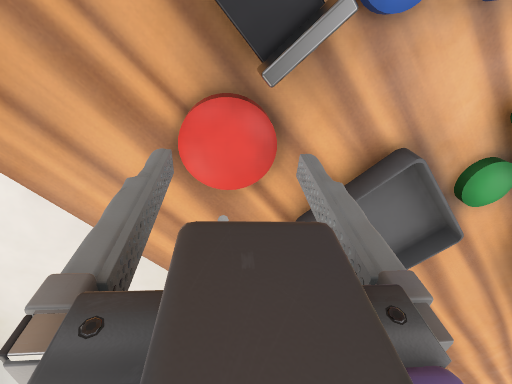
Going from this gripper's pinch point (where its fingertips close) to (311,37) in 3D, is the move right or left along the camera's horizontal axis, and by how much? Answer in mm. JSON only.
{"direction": "right", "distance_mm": 40}

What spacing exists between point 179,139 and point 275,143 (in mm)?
68

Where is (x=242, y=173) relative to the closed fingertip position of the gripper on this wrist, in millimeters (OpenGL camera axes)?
(2, -5, -24)

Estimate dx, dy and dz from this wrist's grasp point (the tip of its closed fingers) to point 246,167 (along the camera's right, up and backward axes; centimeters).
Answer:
(0.5, -0.1, -2.1)

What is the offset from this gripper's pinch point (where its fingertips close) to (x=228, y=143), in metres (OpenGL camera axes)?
(-0.007, 0.015, -0.009)

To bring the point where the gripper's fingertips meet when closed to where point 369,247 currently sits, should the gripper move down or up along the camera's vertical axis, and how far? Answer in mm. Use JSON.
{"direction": "down", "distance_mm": 39}

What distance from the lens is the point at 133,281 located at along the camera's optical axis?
1.36 m

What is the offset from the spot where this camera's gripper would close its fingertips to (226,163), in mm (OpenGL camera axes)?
(-9, 2, -17)

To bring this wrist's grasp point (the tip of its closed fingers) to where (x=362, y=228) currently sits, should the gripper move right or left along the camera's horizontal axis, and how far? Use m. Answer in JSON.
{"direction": "right", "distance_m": 0.055}

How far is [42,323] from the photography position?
61mm

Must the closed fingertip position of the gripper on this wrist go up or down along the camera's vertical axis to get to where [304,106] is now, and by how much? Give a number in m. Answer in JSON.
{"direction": "up", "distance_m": 0.045}

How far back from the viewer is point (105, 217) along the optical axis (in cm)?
9.8

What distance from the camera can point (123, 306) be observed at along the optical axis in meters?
0.06

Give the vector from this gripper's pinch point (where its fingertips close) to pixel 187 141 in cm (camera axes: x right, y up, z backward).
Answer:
(-3.5, 1.6, -0.9)

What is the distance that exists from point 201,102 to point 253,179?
66mm

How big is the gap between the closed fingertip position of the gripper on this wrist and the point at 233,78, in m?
0.06

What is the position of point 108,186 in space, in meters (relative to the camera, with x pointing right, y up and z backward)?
(-0.121, 0.005, -0.210)

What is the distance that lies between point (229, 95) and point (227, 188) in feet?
0.22

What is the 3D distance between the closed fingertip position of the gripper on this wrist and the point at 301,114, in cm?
6.6

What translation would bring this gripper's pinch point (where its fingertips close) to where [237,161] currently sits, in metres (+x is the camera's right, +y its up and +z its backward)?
(-0.001, 0.003, -0.017)
